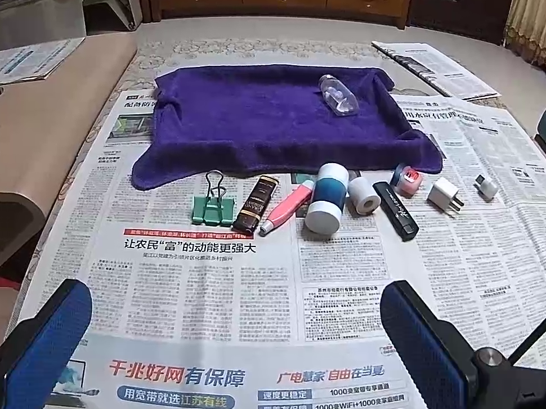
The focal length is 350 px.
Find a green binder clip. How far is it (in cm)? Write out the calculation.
Location: (211, 209)
Edge pixels: (194, 196), (233, 199)
Span in pixels = √((233 − 194)² + (199 − 196)²) = 39 px
Physical span ≈ 4.2 cm
Distance = focal length × physical span ÷ span in pixels = 350 × 4.2 ÷ 39 = 37.7 cm
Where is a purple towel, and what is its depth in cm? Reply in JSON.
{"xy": [236, 120], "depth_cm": 48.7}
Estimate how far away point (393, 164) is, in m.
0.41
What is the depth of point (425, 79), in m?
0.61
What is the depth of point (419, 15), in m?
2.10
